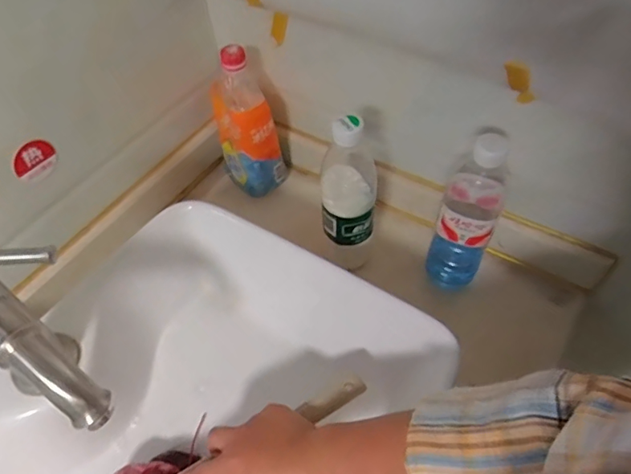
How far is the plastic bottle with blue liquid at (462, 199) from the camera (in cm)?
55.1
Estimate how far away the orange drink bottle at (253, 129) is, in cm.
66.7
